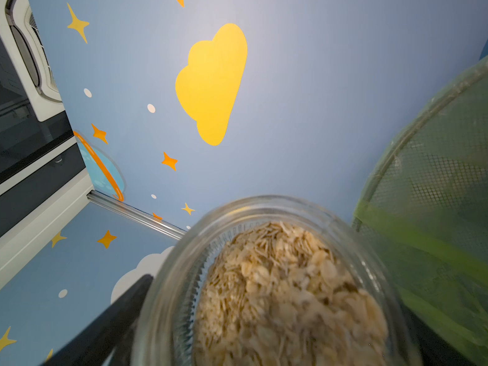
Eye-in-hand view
Along the direction of approach, how far does the green liner at pixel column 466, row 187 lie ahead of the tips (cm)?
11 centimetres

Relative to my fingertips, how far to the side is the green liner at pixel column 466, row 187 (cm)?
20 centimetres right

